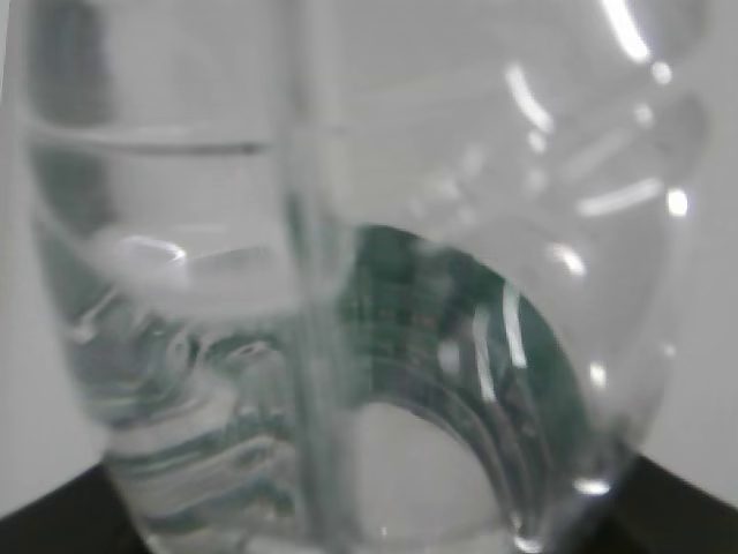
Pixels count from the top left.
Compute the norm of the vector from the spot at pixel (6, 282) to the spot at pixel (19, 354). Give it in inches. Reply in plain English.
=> About 2.1 inches apart.
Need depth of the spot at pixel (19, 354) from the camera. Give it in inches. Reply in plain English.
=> About 15.3 inches.
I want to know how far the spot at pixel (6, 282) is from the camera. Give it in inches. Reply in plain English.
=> About 15.8 inches from the camera.
